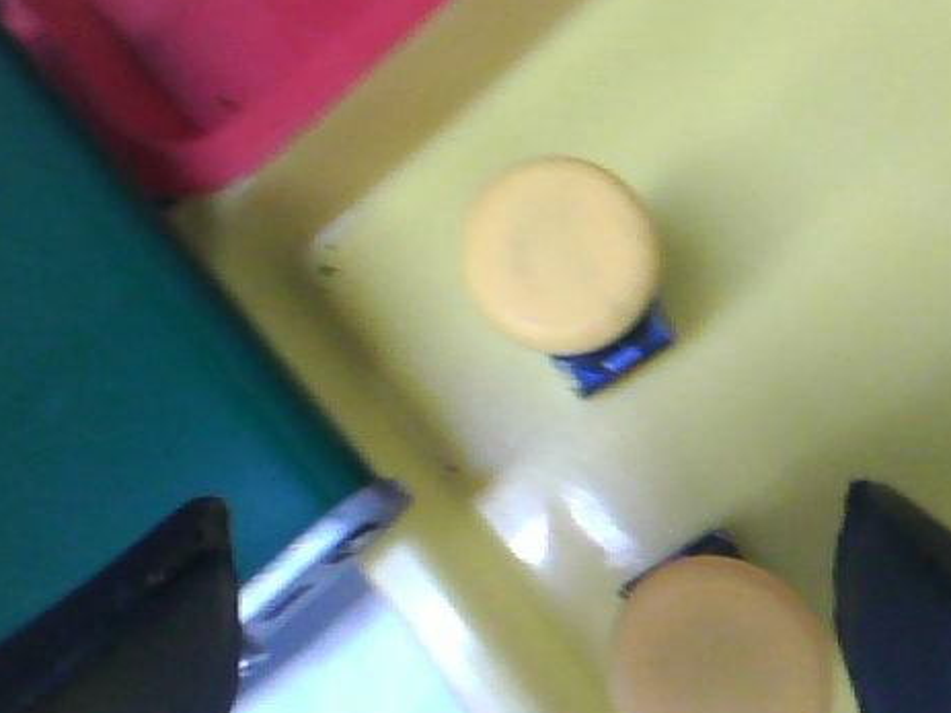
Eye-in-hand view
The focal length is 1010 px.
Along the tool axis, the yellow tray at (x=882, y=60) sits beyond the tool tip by 6.8 inches.
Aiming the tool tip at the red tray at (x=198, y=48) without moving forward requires 4.0 inches to the left and 1.3 inches up.
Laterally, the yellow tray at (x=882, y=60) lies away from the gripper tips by 3.4 inches to the right.
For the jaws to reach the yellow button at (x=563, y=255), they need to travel 0.1 inches to the right, 0.4 inches up and 3.3 inches forward.
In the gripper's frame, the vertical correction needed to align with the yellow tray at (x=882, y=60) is 1.4 inches up.
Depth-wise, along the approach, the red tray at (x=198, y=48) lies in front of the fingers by 8.0 inches.
